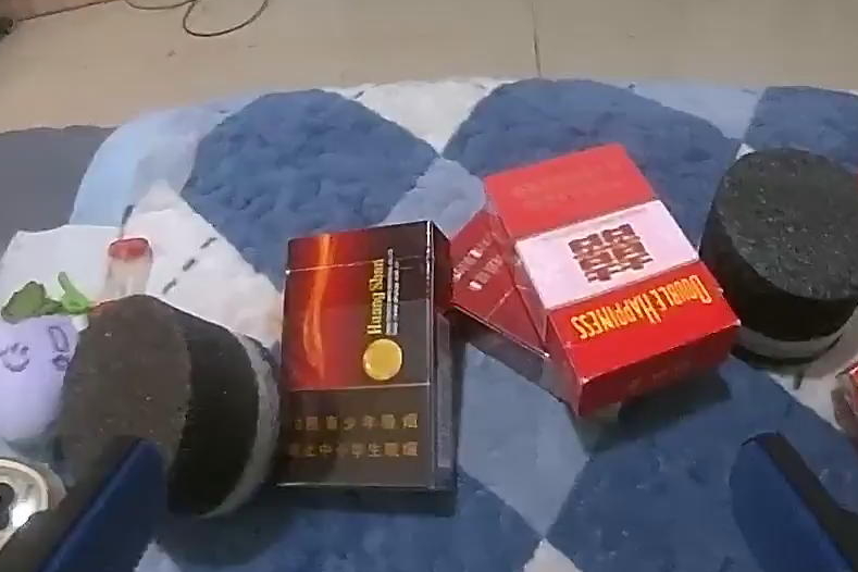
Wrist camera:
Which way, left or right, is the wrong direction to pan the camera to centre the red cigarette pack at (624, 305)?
left
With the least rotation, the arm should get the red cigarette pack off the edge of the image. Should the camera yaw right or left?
left
